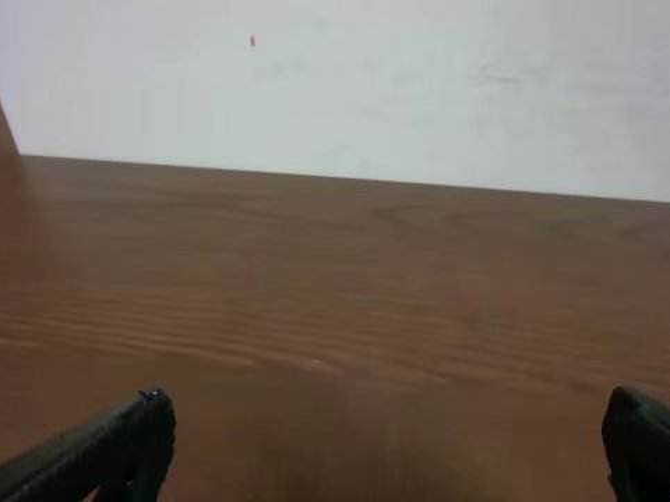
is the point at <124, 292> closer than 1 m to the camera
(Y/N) Y.
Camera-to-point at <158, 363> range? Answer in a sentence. The distance from the camera to the point at <158, 363> is 0.335 m.
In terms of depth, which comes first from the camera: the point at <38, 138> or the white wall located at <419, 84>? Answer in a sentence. Checking the point at <38, 138> against the white wall located at <419, 84>, the one with less depth is the white wall located at <419, 84>.
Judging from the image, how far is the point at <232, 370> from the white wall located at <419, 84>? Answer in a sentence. The direct distance between the point at <232, 370> and the white wall located at <419, 84> works out to 0.397 m.
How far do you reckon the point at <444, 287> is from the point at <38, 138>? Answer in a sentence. Taking depth into account, the point at <444, 287> and the point at <38, 138> are 0.591 m apart.
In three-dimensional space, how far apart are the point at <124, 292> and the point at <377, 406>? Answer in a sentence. A straight line from the point at <124, 292> to the point at <377, 406> would be 0.245 m long.
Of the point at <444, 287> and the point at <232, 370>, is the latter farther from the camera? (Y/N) N.
